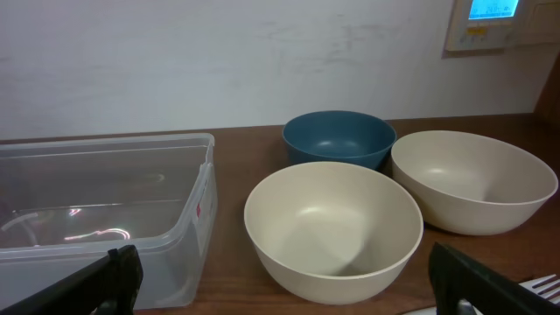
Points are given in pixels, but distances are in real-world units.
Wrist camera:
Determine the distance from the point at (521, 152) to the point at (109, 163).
52.1 centimeters.

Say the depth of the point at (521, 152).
34.8 centimeters.

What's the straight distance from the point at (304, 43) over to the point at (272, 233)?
39.2 centimeters.

